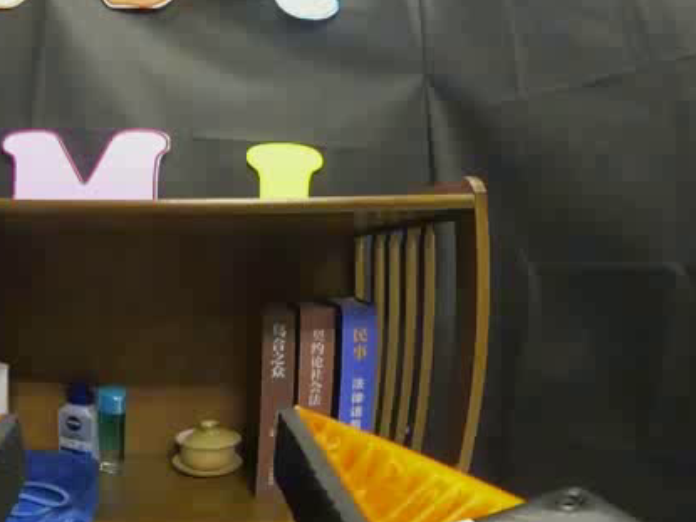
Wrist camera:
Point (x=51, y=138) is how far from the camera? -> I'd say 0.942 m.
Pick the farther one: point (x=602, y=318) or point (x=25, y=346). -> Point (x=602, y=318).
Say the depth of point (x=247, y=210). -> It's 0.416 m away.
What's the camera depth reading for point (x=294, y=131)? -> I'd estimate 1.155 m.
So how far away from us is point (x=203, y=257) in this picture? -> 0.733 m or so.
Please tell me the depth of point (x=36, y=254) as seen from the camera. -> That's 0.668 m.
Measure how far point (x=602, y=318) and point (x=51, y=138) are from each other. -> Straight line: 1.152 m.
